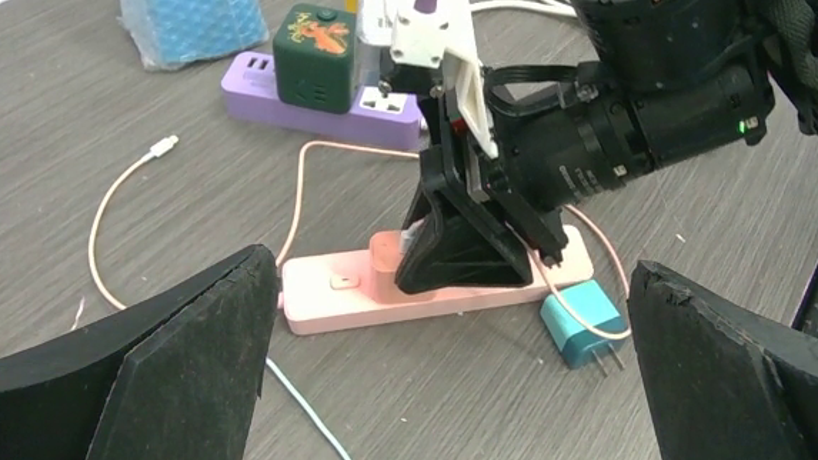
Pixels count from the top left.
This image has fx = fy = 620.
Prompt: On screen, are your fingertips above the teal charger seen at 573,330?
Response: yes

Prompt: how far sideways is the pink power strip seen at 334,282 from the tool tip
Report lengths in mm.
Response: 79 to the left

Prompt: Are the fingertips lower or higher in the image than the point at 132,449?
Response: higher

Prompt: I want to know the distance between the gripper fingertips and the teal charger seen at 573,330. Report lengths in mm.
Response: 257

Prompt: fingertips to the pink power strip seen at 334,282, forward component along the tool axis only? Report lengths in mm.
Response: 126

